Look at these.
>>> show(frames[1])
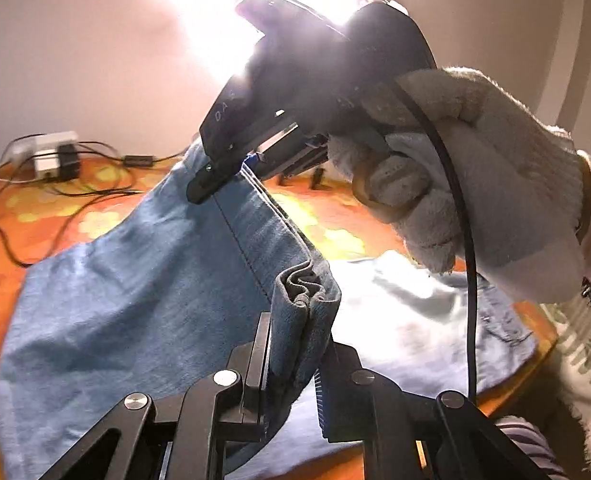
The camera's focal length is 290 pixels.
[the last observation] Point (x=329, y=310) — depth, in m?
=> 0.078 m.
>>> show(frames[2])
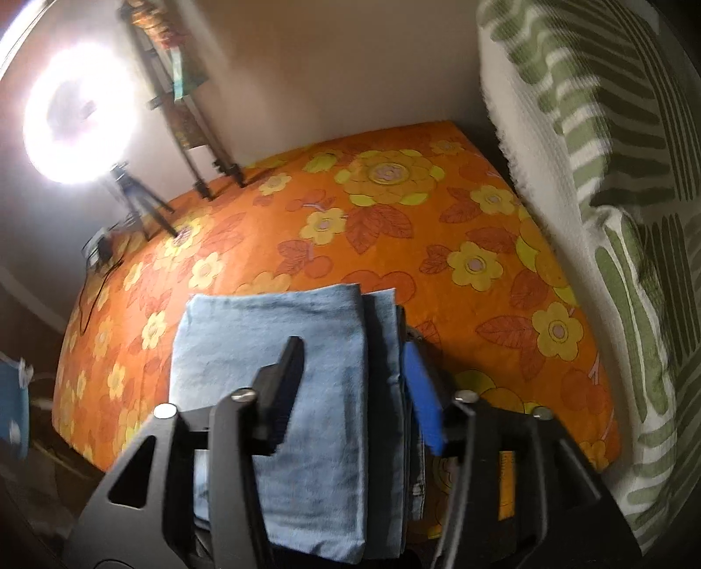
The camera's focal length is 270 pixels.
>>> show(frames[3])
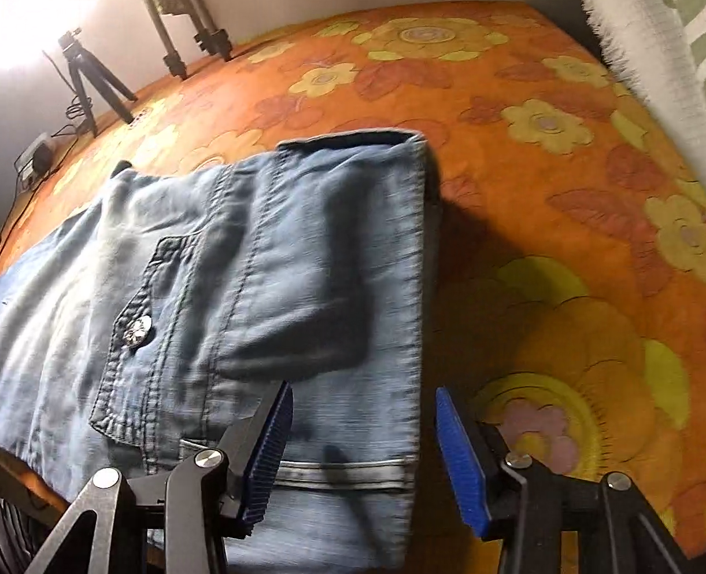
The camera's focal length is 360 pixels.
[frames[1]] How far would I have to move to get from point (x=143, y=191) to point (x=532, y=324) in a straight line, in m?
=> 0.746 m.
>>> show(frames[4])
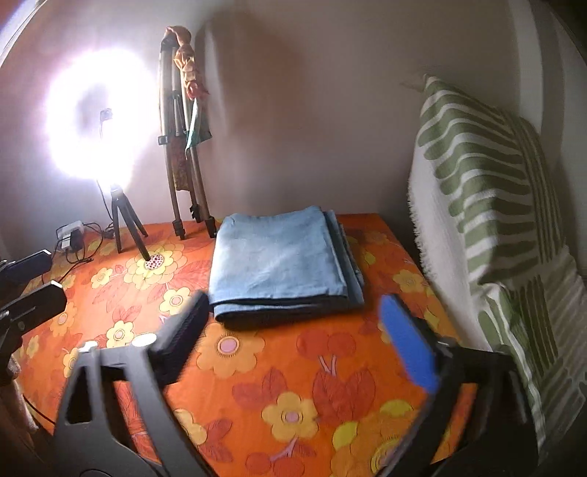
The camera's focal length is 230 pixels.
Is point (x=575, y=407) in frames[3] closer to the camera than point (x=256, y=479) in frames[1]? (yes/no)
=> Yes.
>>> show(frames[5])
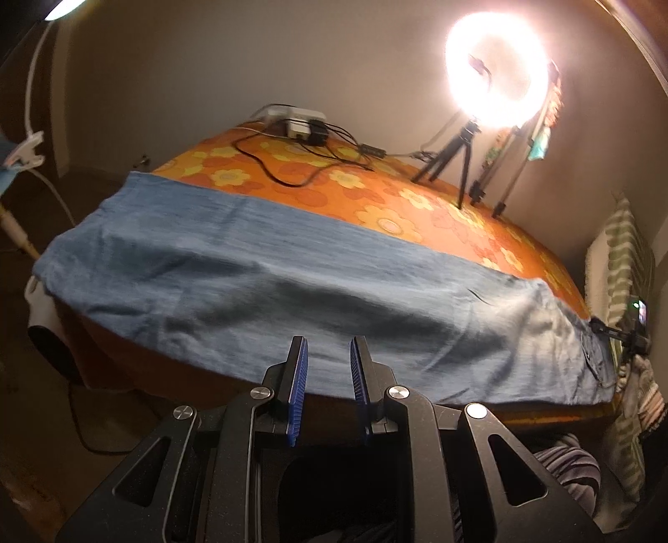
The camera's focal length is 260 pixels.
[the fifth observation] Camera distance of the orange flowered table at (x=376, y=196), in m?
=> 0.392 m.
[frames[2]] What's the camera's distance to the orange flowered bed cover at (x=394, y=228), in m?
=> 0.336 m.
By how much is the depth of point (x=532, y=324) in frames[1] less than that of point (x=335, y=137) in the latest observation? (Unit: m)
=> 0.152 m.
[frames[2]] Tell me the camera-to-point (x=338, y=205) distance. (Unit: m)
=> 0.383 m.
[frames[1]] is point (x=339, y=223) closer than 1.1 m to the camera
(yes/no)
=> Yes.
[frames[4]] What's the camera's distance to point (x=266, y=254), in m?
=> 0.415 m.
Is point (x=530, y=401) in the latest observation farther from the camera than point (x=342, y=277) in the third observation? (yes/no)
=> Yes.
